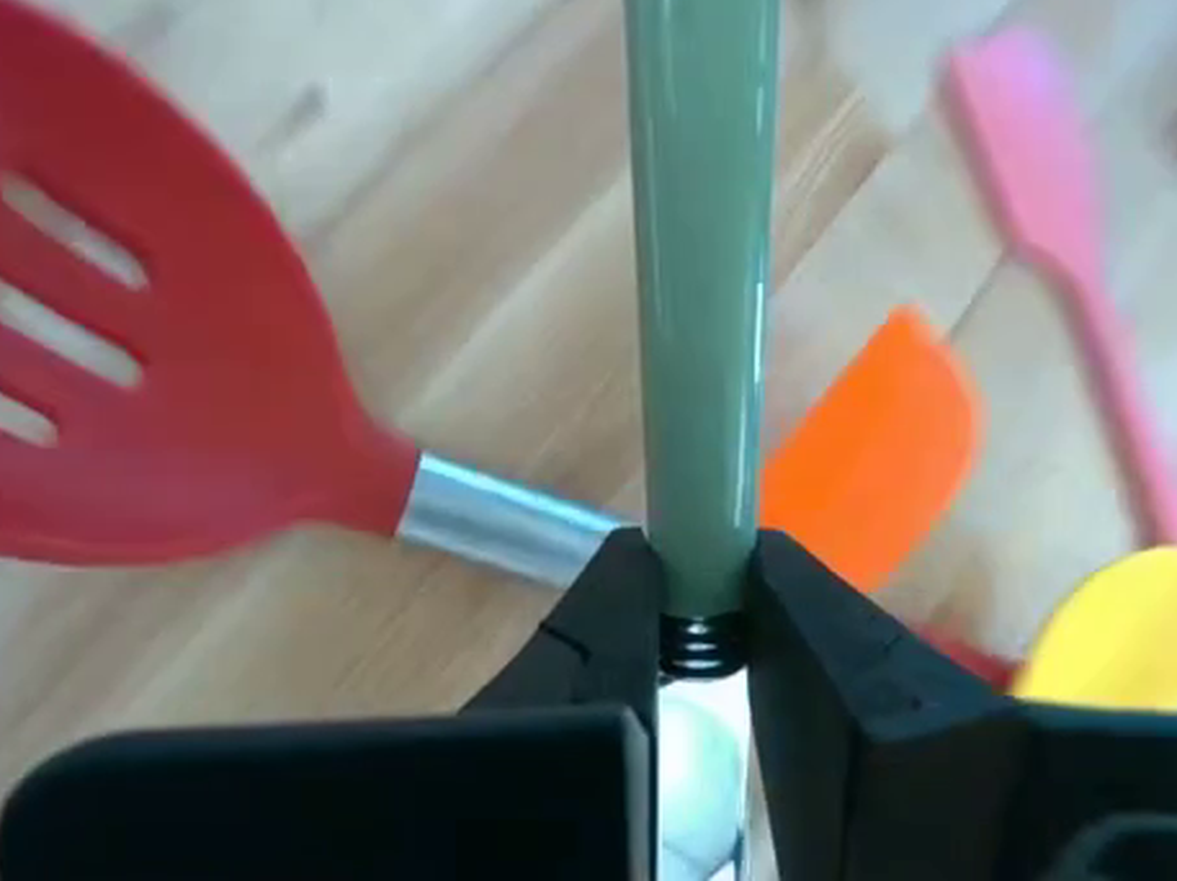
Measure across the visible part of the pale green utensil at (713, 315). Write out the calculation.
Real size: about 1.2 cm
Edge pixels: (640, 315), (763, 315)
Apparent size = 763 - 640 = 123 px
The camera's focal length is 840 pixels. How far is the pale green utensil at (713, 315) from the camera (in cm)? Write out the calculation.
Distance = focal length * real size / apparent size = 840 * 1.2 / 123 = 8.2 cm
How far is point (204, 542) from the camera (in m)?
0.122
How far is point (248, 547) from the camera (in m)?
0.148
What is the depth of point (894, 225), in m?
0.209
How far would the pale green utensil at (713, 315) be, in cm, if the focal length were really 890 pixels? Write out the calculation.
Distance = focal length * real size / apparent size = 890 * 1.2 / 123 = 8.7 cm
